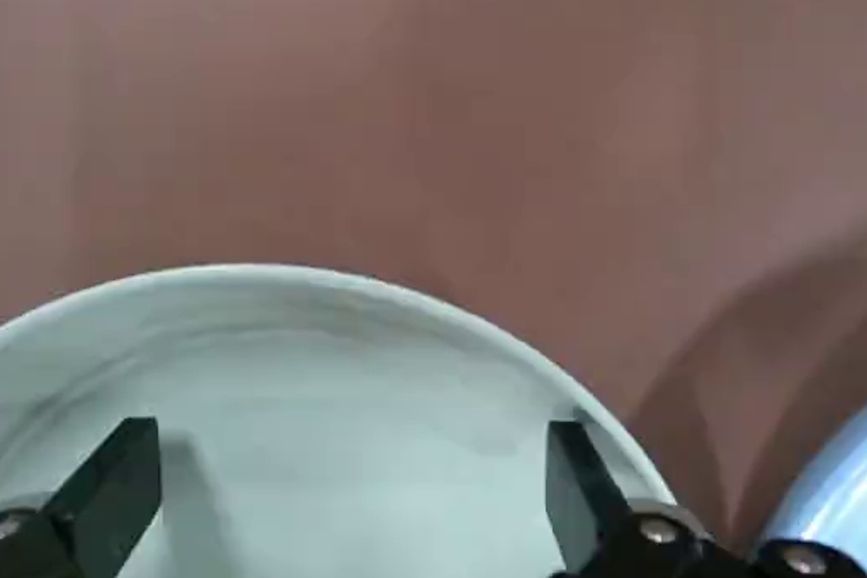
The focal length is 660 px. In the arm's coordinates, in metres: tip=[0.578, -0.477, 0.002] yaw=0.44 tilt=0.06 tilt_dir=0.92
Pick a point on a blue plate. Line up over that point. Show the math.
Blue plate: at (862, 498)
Spot straight below the gripper: (357, 428)
Offset right in the image: about 0.114 m
Offset up in the image: about -0.013 m
Image right, in the arm's axes = (cos(yaw), sin(yaw)) = (cos(0.44), sin(0.44)) = (0.905, 0.426)
Image up, in the arm's axes = (-sin(yaw), cos(yaw)) = (-0.426, 0.905)
Move = offset right * image right + offset up * image up = 0.114 * (0.905, 0.426) + (-0.013) * (-0.426, 0.905) = (0.109, 0.037) m
Target = tip + move = (0.578, -0.477) + (0.109, 0.037) = (0.687, -0.440) m
Distance to move = sqrt(0.109^2 + 0.037^2) = 0.115 m
Lined up to begin with (within 0.02 m)? 0.115 >= 0.02, so no
